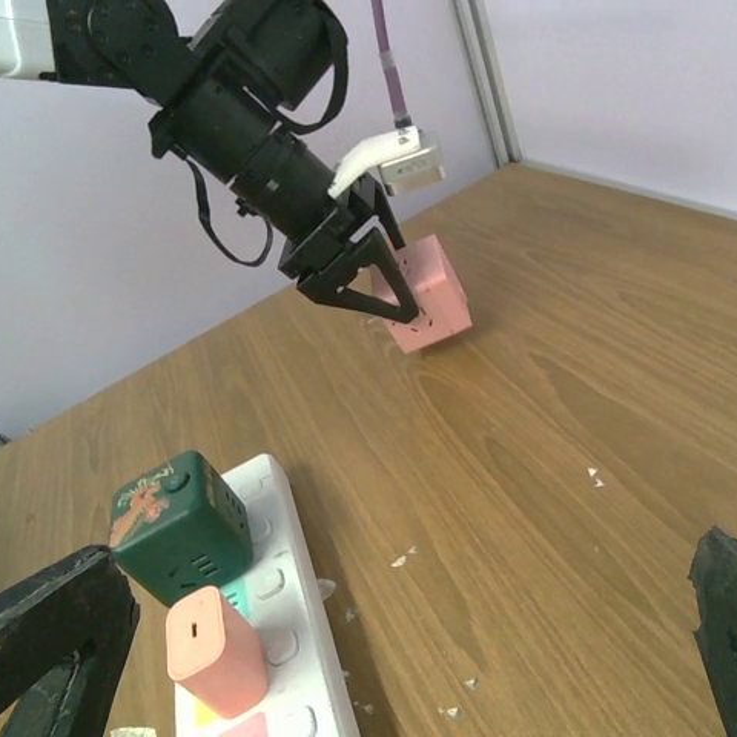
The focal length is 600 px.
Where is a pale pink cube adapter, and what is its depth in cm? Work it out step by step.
Pixel: (217, 664)
Endpoints: (171, 608), (258, 703)
Size in the image = sqrt((258 - 171)^2 + (703 - 608)^2) = 129 px
Physical size ≈ 6.0 cm
Distance from the camera = focal length * physical size / size in the image = 600 * 6.0 / 129 = 27.9 cm
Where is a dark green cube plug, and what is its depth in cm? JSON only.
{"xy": [180, 530], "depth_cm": 31.2}
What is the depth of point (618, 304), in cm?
46.3
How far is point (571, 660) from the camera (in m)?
0.273
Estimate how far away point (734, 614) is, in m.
0.083
